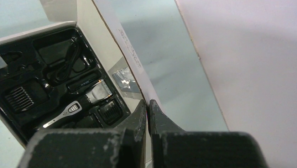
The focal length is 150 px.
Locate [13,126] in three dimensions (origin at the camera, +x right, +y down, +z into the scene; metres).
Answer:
(-0.232, 0.074, 0.261)

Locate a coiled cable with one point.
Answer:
(64, 70)

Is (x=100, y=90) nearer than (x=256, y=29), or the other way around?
(x=100, y=90)

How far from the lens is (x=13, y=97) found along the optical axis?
272mm

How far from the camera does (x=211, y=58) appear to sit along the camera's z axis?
2.109ft

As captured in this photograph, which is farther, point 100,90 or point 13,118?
point 100,90

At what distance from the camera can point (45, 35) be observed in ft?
1.037

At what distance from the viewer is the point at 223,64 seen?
0.613m

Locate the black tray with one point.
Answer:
(50, 48)

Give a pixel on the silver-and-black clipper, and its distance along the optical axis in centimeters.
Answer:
(64, 114), 31.2 centimeters

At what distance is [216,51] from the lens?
61.6 centimetres

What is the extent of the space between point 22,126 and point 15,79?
0.289ft

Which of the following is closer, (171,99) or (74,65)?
(74,65)

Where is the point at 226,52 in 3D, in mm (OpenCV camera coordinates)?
(302, -122, 590)

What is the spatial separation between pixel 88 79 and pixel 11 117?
0.153 m

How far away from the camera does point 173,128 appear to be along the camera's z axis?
0.262ft

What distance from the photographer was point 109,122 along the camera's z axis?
14.10 inches

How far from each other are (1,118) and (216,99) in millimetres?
704

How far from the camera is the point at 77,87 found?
1.106 ft

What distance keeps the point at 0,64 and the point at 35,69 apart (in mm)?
50
